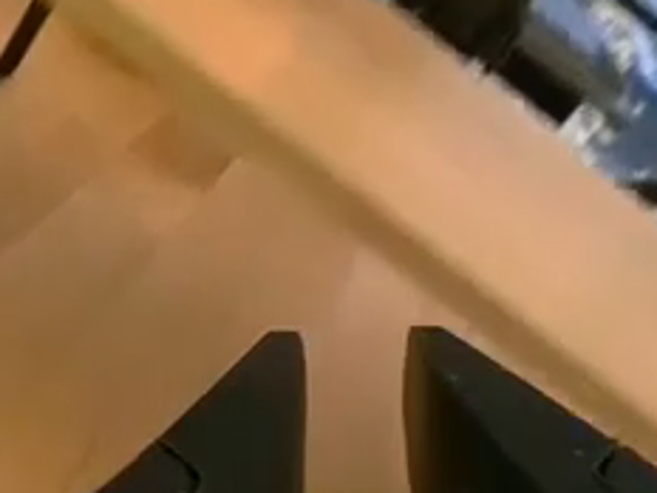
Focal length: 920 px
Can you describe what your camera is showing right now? I see the two dark fingers of my gripper over a light brown wooden surface, with a pale wooden board running diagonally across the view and some blurry blue, black and white things in the top right corner.
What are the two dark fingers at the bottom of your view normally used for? Gripping and holding objects
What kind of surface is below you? It's a light brown surface that looks like wood.
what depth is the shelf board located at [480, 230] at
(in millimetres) Approx. 263 mm
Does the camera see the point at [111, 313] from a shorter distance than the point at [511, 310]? No
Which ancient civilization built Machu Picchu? The Inca
